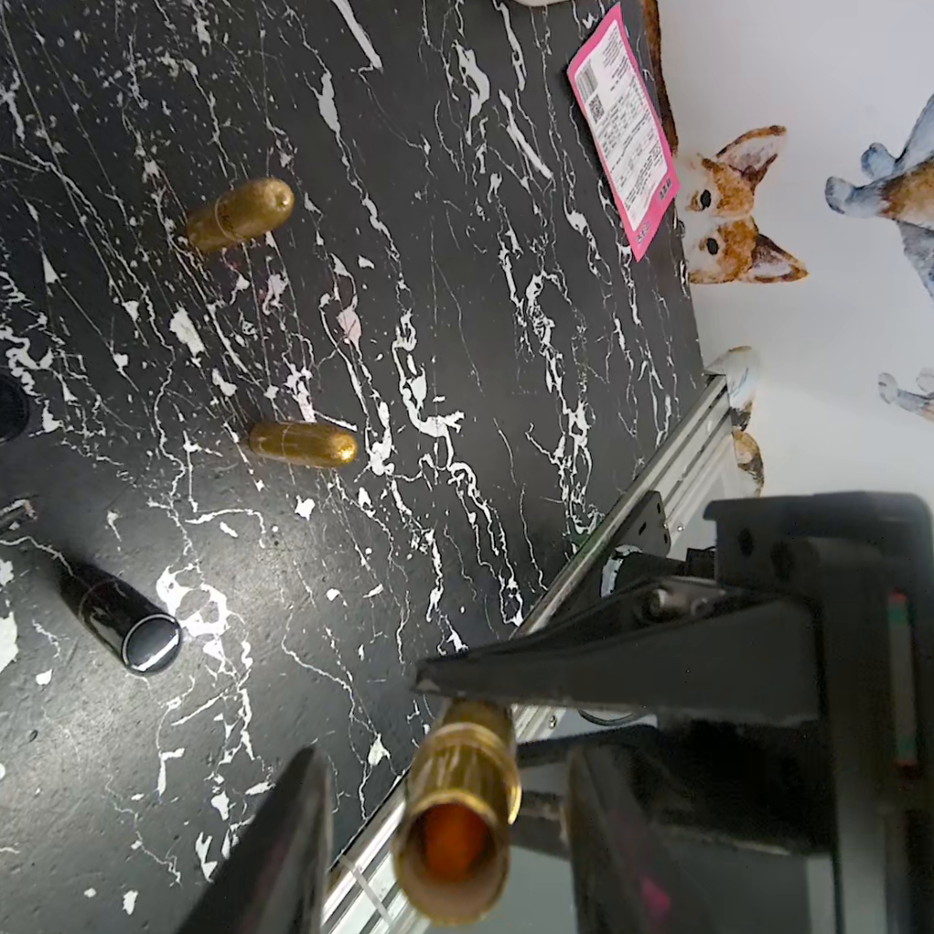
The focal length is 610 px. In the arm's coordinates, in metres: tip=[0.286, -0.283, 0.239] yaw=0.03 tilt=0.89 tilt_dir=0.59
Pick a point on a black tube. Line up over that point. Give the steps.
Black tube: pixel (121, 613)
Going straight down, the gripper lands at: (458, 783)
Gap right in the picture: about 0.003 m
Gap up in the picture: about -0.009 m (measured parallel to the ground, though from here the point appears above the landing spot)
Picture right, in the arm's axes = (cos(yaw), sin(yaw)) = (cos(0.03), sin(0.03)) = (1.000, 0.030)
Picture up, in the arm's axes = (-sin(yaw), cos(yaw)) = (-0.030, 1.000)
Move = gap right * picture right + gap up * picture up = 0.003 * (1.000, 0.030) + (-0.009) * (-0.030, 1.000) = (0.003, -0.009) m
Target = tip + move = (0.286, -0.283) + (0.003, -0.009) = (0.289, -0.292) m
Distance to move = sqrt(0.003^2 + (-0.009)^2) = 0.009 m
Lined up before moving (within 0.02 m)? 0.009 < 0.02, so yes
